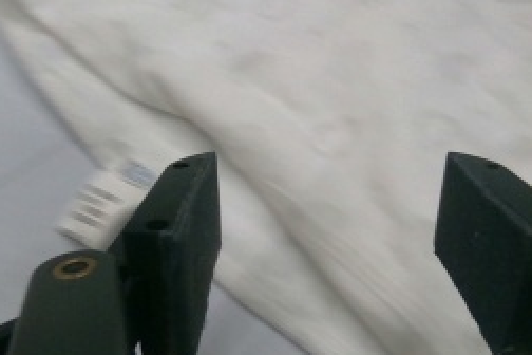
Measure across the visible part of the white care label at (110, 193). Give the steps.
Real size ≈ 3.2 cm
Endpoints: (78, 241), (133, 161)
Size in pixels = √((133 - 78)² + (241 - 161)²) = 97 px
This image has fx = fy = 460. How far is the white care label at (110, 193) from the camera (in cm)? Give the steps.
Depth = focal length · real size / size in pixels = 460 · 3.2 / 97 = 15.2 cm
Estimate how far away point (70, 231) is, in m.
0.14
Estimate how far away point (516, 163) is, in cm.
19.0
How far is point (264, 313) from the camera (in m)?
0.14
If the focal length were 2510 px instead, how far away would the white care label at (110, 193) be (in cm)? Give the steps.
Depth = focal length · real size / size in pixels = 2510 · 3.2 / 97 = 82.8 cm
